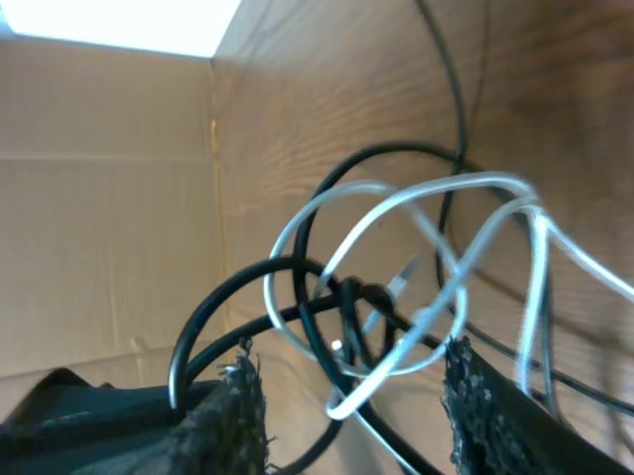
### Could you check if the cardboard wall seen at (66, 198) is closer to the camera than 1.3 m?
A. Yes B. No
A

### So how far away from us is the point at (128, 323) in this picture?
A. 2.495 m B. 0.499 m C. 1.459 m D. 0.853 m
D

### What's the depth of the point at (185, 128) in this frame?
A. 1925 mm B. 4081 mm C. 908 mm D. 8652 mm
C

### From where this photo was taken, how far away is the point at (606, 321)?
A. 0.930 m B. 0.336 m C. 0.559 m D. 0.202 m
D

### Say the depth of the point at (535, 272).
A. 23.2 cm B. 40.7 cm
A

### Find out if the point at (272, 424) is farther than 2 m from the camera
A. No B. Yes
A

